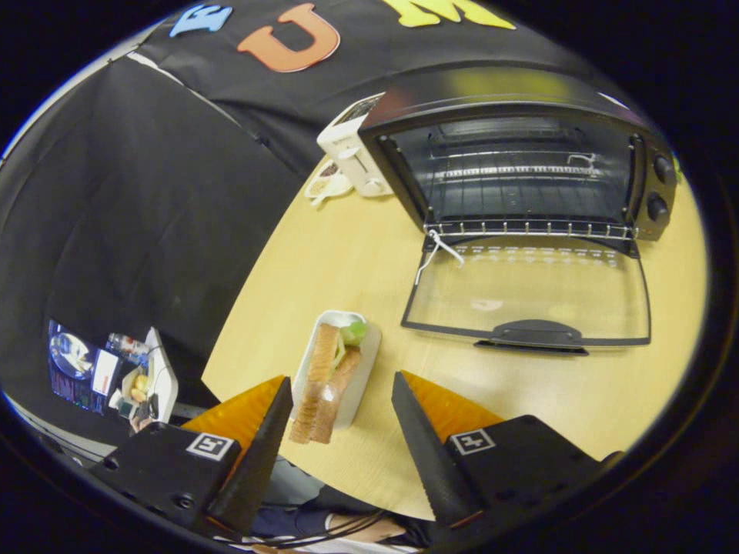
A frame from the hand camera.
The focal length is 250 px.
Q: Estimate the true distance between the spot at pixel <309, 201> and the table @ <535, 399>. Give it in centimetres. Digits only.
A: 65.3
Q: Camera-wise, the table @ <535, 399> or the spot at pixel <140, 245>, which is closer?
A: table @ <535, 399>
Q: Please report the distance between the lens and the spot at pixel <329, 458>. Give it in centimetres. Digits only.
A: 22.8
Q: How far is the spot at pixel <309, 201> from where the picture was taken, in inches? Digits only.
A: 24.3
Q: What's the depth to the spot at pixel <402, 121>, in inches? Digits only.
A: 6.6
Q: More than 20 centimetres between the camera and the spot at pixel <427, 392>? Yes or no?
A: No.
